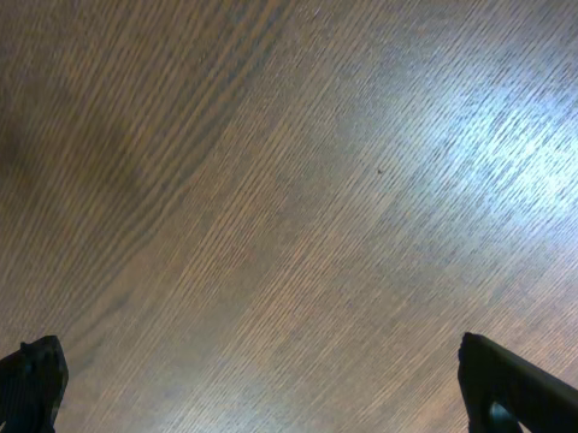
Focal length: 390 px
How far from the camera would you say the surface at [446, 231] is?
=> The range from the camera to the surface at [446, 231] is 9.2 in.
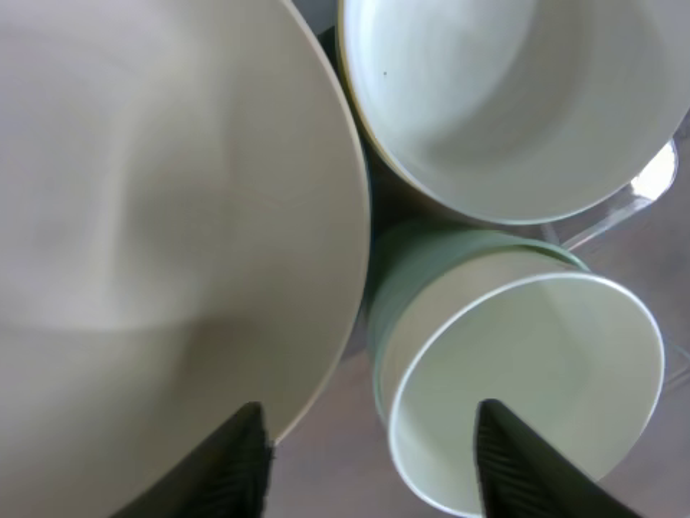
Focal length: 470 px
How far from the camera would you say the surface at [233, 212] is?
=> The range from the camera to the surface at [233, 212] is 7.3 in.
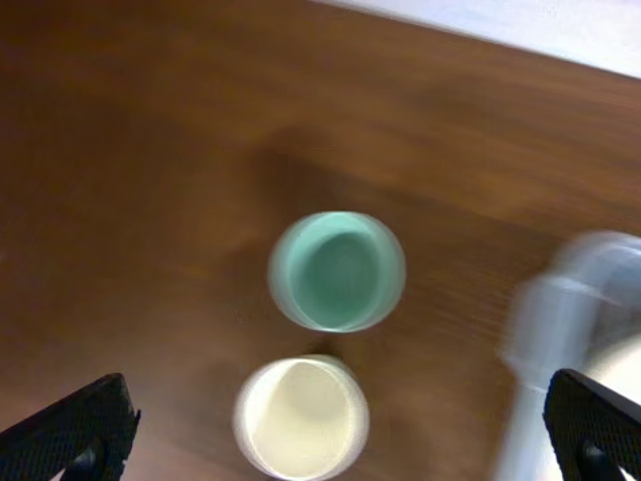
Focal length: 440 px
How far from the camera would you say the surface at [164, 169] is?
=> The range from the camera to the surface at [164, 169] is 15.7 in.
